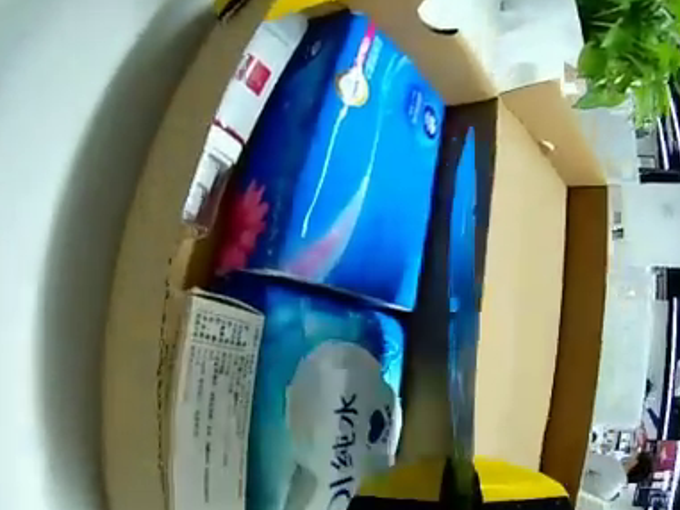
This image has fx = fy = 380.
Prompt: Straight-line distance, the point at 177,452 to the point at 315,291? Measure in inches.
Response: 3.4 in.

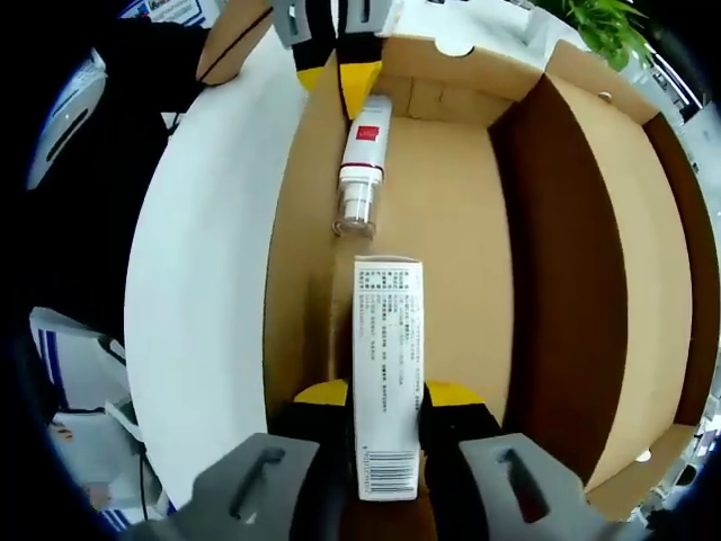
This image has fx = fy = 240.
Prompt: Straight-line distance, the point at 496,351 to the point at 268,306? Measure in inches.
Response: 6.0 in.

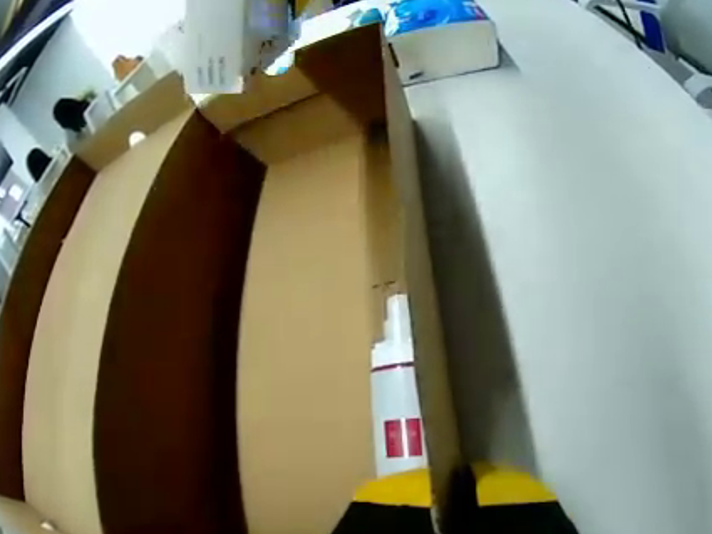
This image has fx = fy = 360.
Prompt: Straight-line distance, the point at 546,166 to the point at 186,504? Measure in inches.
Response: 11.8 in.

